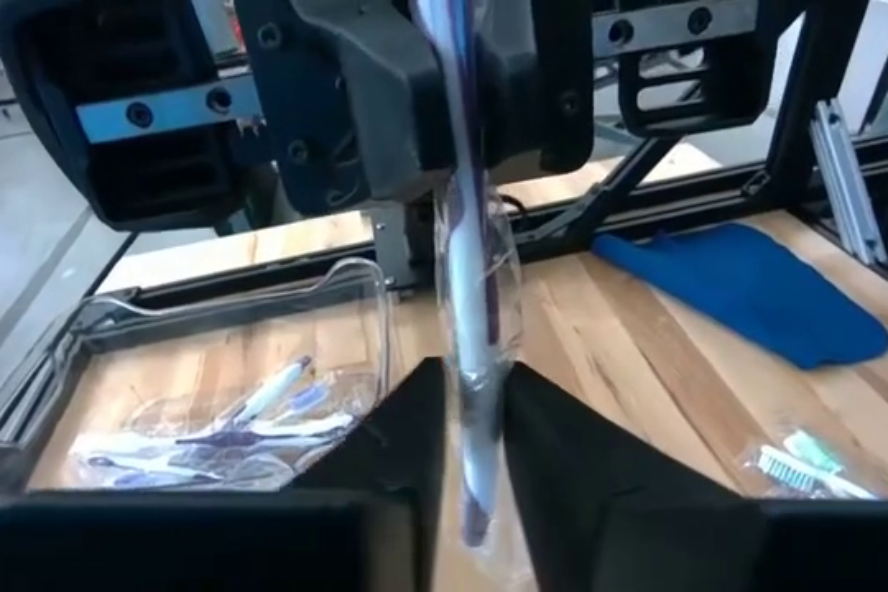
Along the approach direction, how far is the toothbrush located at (780, 466) past the fingertips (cm)?
=> 18.1 centimetres
Left or right: which way must the jaws travel to line up with the toothbrush located at (780, 466)?
=> Right
